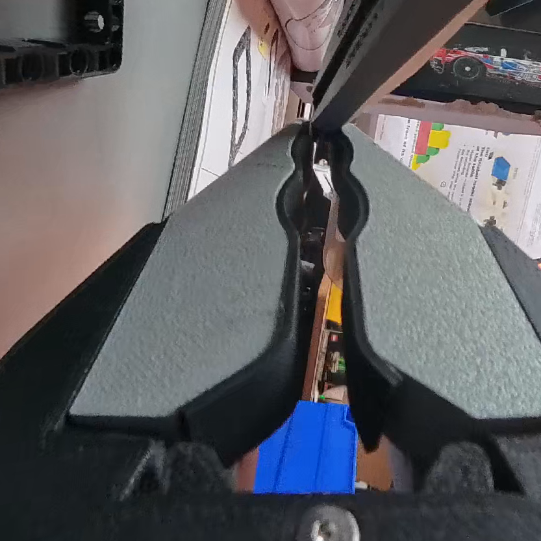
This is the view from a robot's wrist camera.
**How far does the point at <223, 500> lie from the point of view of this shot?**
approximately 2.3 inches

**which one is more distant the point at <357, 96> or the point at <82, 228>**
the point at <82, 228>

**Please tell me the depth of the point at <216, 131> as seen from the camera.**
approximately 8.7 inches

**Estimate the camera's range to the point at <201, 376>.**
approximately 2.9 inches

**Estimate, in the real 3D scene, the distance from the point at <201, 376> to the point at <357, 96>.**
approximately 2.8 inches

